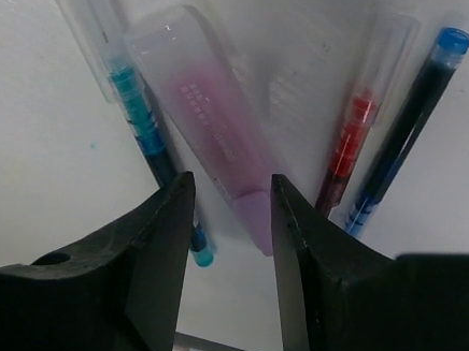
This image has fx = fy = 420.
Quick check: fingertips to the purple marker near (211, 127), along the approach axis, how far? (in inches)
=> 0.6 inches.
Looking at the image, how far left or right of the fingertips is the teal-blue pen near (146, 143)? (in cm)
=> Maybe 3.1 centimetres to the left.
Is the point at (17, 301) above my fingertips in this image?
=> No.
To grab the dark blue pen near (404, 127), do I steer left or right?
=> From what I can see, right.
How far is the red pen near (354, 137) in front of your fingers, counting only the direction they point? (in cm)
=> 1.8 centimetres more.
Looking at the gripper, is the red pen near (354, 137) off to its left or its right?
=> Hmm, right.
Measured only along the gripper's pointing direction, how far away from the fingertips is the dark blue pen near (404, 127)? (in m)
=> Close to 0.021 metres.
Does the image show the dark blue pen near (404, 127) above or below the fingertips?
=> The dark blue pen near (404, 127) appears above the fingertips in the image.
